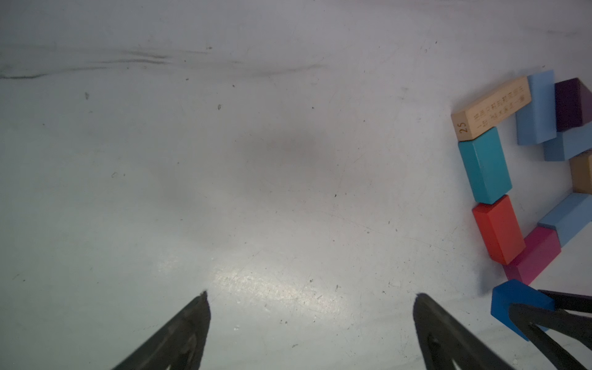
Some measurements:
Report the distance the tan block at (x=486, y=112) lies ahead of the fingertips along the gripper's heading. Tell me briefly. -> 4.8 inches more.
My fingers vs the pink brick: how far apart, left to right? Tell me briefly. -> Maybe 9.6 inches right.
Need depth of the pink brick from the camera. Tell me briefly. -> Around 8.2 inches.
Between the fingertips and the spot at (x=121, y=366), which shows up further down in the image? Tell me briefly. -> The spot at (x=121, y=366) is further down in the image.
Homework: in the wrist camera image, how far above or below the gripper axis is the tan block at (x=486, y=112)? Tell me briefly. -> Just 2.4 inches up.
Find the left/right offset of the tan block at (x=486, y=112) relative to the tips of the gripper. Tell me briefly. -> For the tan block at (x=486, y=112): 6.2 inches right.
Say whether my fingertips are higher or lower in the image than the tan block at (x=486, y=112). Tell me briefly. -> The fingertips are lower in the image.
